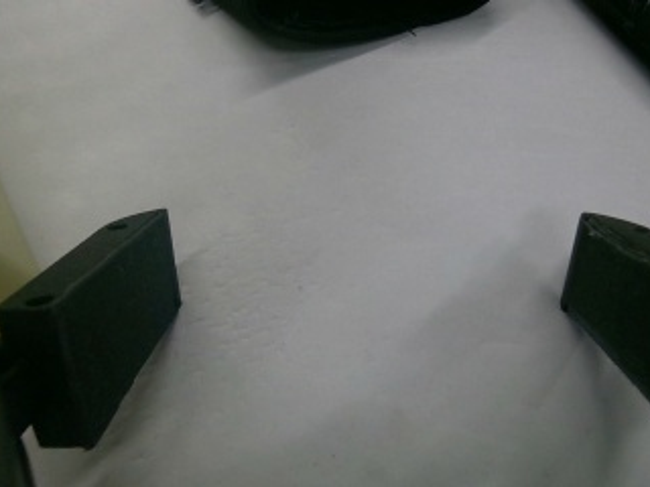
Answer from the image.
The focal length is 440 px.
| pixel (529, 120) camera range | 12.1 cm |
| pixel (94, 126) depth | 12.2 cm |
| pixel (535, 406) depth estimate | 8.9 cm |
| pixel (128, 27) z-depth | 13.8 cm |
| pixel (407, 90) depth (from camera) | 12.6 cm |
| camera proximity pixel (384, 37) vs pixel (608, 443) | pixel (608, 443) |
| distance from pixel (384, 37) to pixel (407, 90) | 2.2 cm |
